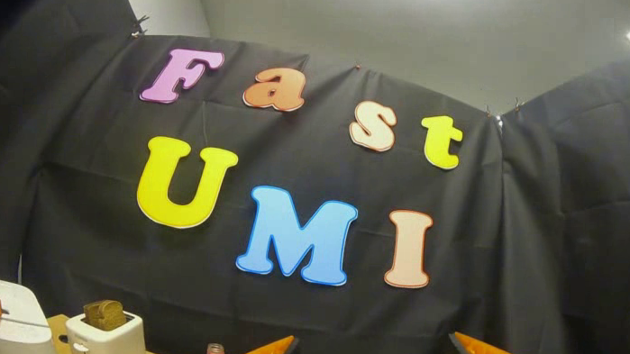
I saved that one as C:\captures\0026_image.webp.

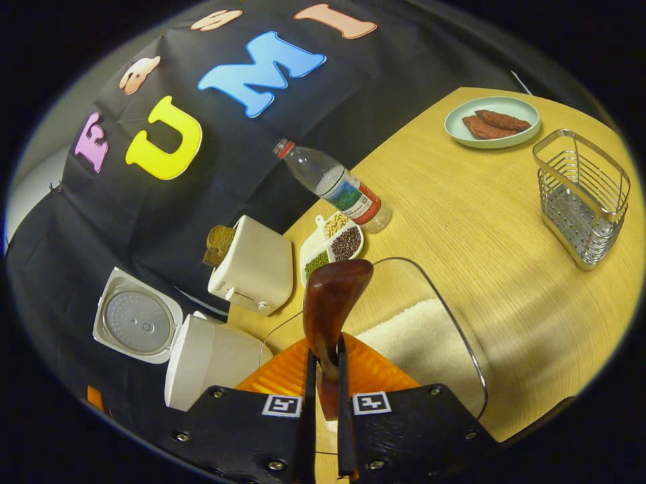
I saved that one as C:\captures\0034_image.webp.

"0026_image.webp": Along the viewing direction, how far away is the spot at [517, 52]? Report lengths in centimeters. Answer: Approx. 180.0 centimetres
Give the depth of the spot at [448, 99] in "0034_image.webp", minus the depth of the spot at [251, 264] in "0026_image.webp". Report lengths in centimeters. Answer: -45.6 centimetres
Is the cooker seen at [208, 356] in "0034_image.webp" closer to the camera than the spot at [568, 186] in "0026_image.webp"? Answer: Yes
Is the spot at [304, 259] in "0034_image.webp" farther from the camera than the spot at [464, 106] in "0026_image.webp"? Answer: No
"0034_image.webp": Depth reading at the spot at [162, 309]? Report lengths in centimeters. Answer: Approx. 47.4 centimetres
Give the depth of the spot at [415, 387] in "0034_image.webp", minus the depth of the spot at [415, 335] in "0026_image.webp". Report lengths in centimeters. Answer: -76.7 centimetres
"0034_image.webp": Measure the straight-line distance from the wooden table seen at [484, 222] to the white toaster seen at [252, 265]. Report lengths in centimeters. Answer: Approx. 41.0 centimetres
